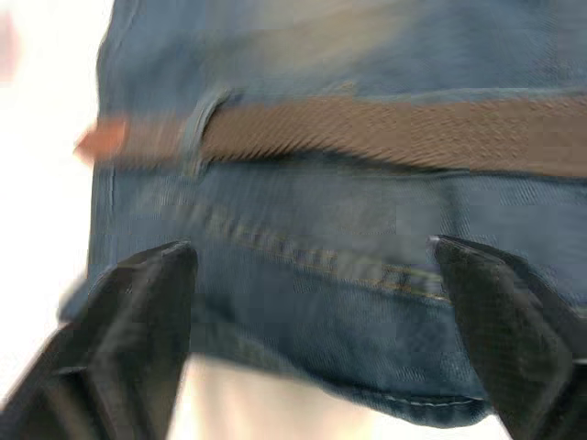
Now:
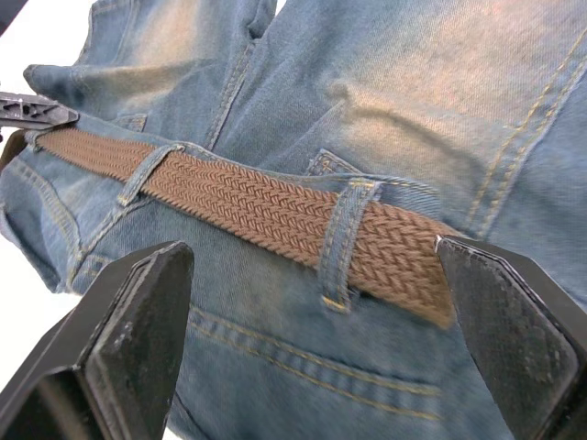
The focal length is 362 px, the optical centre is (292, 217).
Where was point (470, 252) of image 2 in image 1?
on the gripper
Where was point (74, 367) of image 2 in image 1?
on the gripper
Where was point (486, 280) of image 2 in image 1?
on the gripper
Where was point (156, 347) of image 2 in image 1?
on the gripper
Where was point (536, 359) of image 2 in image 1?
on the gripper
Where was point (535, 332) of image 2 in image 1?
on the gripper
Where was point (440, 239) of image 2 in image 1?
on the gripper
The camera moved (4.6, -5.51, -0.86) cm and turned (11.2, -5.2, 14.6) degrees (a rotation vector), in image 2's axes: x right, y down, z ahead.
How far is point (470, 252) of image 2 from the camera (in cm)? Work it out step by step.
In image 1: it moves with the camera, so can't triangulate
Estimated depth: about 8.4 cm
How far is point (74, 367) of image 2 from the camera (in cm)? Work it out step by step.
In image 1: it moves with the camera, so can't triangulate
Estimated depth: about 5.3 cm
